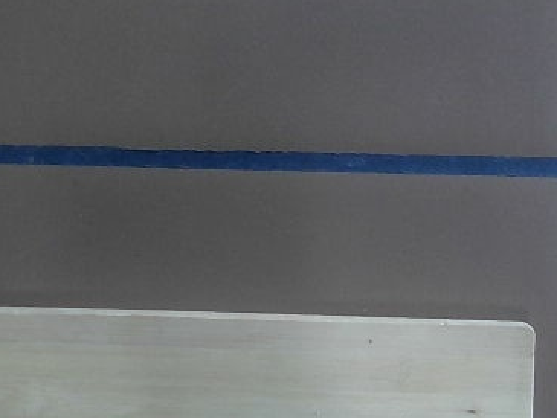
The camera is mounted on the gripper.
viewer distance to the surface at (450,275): 0.356 meters
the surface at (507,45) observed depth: 0.353 meters
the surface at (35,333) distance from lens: 0.369 meters
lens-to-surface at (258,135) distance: 0.370 meters
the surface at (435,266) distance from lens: 0.357 meters
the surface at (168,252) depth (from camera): 0.375 meters
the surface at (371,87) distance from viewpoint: 0.362 meters
